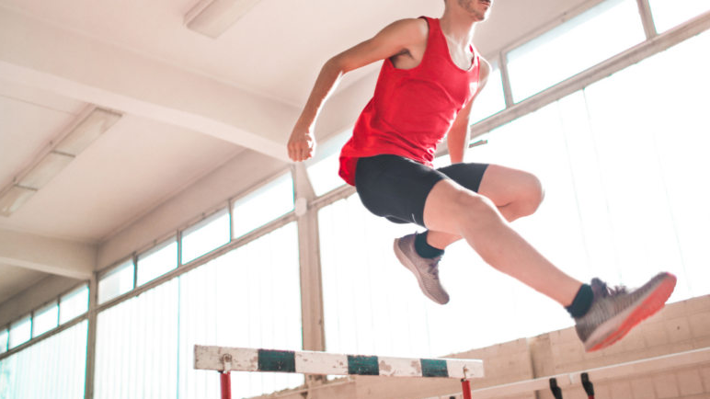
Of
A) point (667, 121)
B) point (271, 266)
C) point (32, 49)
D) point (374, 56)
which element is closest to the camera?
point (374, 56)

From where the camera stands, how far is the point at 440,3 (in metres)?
5.52

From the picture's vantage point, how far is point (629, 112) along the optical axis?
4.54 m

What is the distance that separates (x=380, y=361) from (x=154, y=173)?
6933 millimetres

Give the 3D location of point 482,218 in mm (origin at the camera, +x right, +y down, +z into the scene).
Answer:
(335, 50, 1685)

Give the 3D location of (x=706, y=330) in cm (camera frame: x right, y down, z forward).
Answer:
(215, 80, 388)

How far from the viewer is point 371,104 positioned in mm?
2207

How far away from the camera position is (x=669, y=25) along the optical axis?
14.5 ft

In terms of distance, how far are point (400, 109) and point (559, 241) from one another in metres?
2.97

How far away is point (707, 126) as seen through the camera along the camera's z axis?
411cm

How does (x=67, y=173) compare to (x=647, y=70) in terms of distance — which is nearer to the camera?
(x=647, y=70)

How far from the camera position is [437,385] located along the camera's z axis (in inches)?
211

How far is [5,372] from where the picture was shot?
12.4 metres

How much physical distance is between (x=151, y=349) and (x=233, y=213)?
90.9 inches

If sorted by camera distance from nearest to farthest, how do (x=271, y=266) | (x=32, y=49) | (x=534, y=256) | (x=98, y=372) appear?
(x=534, y=256) < (x=32, y=49) < (x=271, y=266) < (x=98, y=372)

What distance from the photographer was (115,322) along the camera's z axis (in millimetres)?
9909

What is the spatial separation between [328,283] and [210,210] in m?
2.57

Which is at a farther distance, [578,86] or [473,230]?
[578,86]

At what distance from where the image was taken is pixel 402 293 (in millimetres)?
5862

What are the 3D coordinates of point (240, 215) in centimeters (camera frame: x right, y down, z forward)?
(-143, 20, 813)

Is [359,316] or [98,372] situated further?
[98,372]

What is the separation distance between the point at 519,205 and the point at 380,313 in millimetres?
4001

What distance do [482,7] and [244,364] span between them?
4.62 feet
